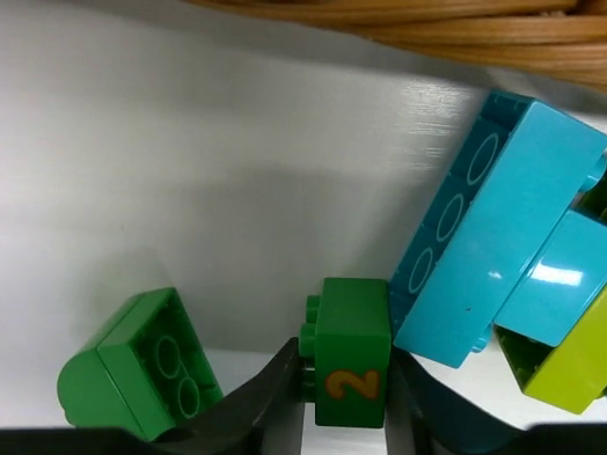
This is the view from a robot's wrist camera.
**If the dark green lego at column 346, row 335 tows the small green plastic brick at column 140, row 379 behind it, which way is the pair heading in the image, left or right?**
right

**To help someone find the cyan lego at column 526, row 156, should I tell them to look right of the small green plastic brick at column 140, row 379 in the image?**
yes

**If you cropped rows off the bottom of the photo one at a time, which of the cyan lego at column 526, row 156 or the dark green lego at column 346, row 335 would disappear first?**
the dark green lego

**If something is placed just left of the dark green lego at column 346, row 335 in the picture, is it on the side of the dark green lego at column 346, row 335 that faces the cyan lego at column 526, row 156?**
no

